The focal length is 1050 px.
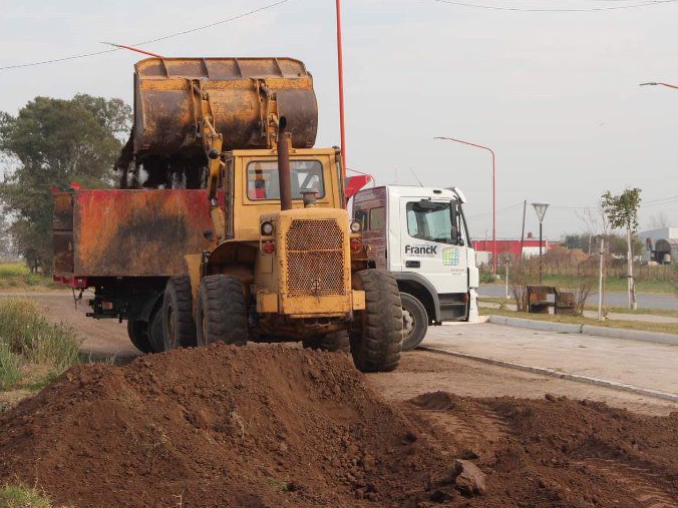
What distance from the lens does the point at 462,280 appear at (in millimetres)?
17559

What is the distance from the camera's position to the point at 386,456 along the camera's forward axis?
8128 mm

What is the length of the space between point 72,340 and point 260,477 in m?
9.30

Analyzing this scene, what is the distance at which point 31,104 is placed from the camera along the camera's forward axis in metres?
63.4

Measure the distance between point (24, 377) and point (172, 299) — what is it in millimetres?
2199

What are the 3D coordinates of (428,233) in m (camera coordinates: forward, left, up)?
(17.51, -1.50, 0.33)

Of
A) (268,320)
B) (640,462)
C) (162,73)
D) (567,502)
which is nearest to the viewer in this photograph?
(567,502)

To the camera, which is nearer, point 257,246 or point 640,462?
point 640,462

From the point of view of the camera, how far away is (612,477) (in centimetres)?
686

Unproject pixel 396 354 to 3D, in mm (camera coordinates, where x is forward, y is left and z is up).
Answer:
(13415, -739, -1284)

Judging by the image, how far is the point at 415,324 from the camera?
1663 centimetres

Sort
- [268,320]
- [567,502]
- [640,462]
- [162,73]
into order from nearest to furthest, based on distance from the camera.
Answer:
[567,502] → [640,462] → [268,320] → [162,73]

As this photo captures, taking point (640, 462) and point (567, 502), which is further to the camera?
point (640, 462)

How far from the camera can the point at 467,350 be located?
60.3 feet

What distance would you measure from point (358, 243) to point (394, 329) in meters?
1.16

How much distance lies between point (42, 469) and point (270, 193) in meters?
7.02

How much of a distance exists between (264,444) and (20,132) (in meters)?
59.0

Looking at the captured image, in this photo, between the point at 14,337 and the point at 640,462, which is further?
the point at 14,337

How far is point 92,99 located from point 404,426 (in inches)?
2392

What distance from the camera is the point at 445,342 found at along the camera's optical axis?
801 inches

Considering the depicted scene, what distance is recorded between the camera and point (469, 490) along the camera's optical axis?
636 cm

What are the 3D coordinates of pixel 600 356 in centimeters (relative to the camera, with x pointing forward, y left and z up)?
(1687, -422, -165)

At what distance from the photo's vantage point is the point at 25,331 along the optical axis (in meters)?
16.1
